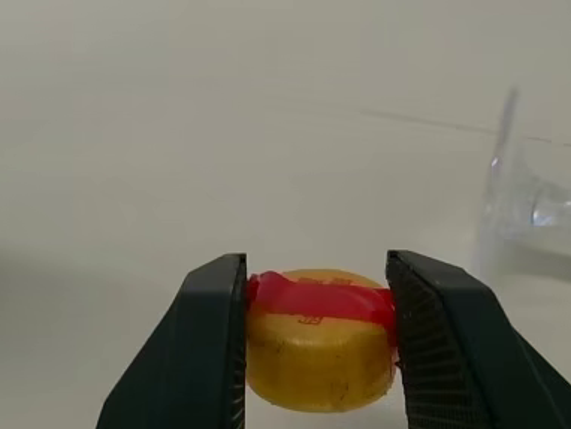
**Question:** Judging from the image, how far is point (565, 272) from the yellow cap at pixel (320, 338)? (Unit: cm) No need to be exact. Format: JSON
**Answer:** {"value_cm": 17}

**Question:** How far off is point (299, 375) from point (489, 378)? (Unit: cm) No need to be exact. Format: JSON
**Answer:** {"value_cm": 3}

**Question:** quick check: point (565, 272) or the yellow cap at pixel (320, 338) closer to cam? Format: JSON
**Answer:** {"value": "yellow cap at pixel (320, 338)"}

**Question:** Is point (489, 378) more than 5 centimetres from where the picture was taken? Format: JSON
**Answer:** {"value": true}

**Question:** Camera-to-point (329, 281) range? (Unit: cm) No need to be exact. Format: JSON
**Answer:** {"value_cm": 10}

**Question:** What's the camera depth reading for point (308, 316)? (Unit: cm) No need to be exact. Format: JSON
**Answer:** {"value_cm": 9}

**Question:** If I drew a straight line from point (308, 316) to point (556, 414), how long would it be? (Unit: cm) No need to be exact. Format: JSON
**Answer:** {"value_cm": 4}

